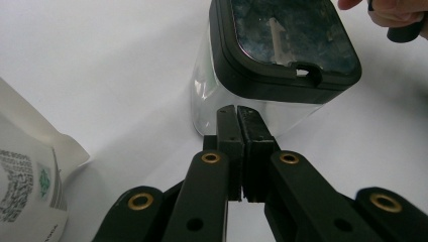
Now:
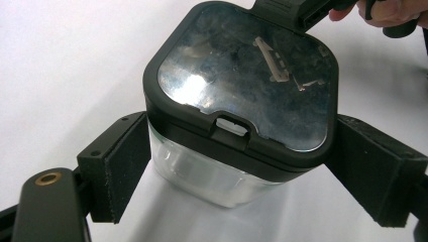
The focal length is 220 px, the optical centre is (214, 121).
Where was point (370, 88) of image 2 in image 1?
[401, 97]
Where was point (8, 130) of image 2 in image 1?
[103, 38]
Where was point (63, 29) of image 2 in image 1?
out of view
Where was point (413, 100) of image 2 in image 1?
out of view
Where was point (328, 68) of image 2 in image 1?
moved
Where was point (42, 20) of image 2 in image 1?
out of view
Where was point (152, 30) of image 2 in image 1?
out of view
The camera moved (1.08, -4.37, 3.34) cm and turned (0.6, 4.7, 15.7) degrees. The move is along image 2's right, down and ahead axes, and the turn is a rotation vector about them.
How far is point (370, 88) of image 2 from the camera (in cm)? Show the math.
In image 1: (401, 97)
Lens distortion: small
Without the rotation = (401, 97) rotated by (-0.6, -4.7, -15.7) degrees = (360, 56)
Shift in y = 56 − 88 = -32 px
Pixels from centre = 56 − 121 = -65 px
Depth = (focal length × move down − pixels from centre × move ahead) / shift = (220 × (-4.37) − (-65) × 3.34) / (-32) = (-961.4 − (-217.1)) / (-32) = -744.3 / (-32) = 23.3 cm
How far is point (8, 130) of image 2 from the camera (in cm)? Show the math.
In image 1: (103, 38)
Lens distortion: small
Without the rotation = (103, 38) rotated by (-0.6, -4.7, -15.7) degrees = (61, 74)
Shift in y = 74 − 130 = -56 px
Pixels from centre = 74 − 121 = -47 px
Depth = (focal length × move down − pixels from centre × move ahead) / shift = (220 × (-4.37) − (-47) × 3.34) / (-56) = (-961.4 − (-156.98)) / (-56) = -804.42 / (-56) = 14.4 cm
